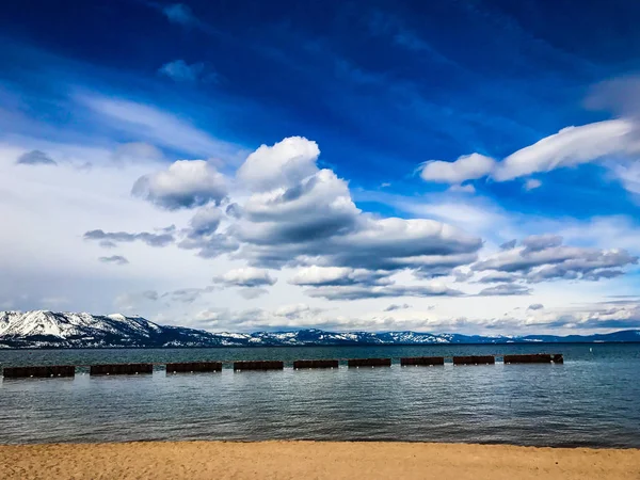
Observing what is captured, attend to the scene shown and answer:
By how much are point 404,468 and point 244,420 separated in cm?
1985

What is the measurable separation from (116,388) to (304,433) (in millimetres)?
44356

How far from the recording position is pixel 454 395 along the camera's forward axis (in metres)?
53.6

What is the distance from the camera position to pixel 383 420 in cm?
3756

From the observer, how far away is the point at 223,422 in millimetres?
37719

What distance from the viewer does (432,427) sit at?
114ft

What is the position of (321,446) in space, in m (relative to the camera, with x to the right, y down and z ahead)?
(0.10, 12.39, 27.64)

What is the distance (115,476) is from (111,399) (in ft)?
121

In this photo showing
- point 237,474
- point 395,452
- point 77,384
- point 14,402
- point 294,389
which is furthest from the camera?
point 77,384

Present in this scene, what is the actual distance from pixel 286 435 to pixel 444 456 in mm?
12126

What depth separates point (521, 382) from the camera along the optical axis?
69.7 metres

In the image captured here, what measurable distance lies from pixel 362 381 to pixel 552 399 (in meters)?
32.3

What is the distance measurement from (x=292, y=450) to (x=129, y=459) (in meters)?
8.81

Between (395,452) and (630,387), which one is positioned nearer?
(395,452)

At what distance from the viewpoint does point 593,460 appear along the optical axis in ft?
78.8

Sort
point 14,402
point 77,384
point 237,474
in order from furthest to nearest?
point 77,384 → point 14,402 → point 237,474

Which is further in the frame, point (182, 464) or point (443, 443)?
point (443, 443)

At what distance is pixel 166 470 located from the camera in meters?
22.1

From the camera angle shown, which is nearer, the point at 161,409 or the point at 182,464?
the point at 182,464

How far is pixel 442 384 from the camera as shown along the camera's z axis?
67.6 metres

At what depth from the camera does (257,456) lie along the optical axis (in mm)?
25344

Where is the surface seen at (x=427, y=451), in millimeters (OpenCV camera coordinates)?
(6018, 11885, 25844)

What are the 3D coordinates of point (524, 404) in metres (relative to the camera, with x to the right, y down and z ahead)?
(20.26, 16.34, 45.66)
